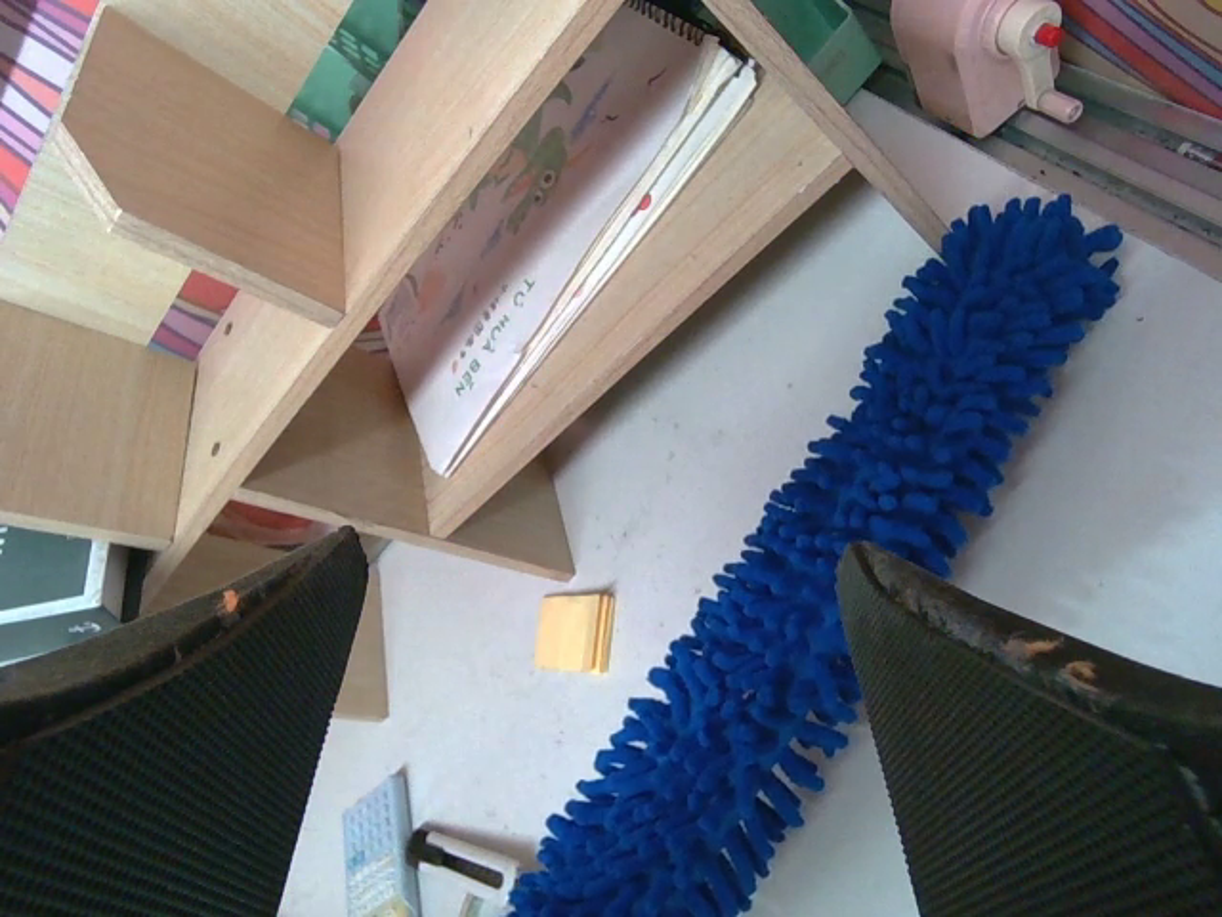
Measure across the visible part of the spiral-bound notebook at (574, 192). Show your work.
True size ≈ 27.7 cm
Endpoints: (408, 402), (702, 33)
Size in pixels = √((702 - 408)² + (402 - 33)²) = 472 px
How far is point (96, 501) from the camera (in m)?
0.40
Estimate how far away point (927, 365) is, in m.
0.33
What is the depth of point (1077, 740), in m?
0.07
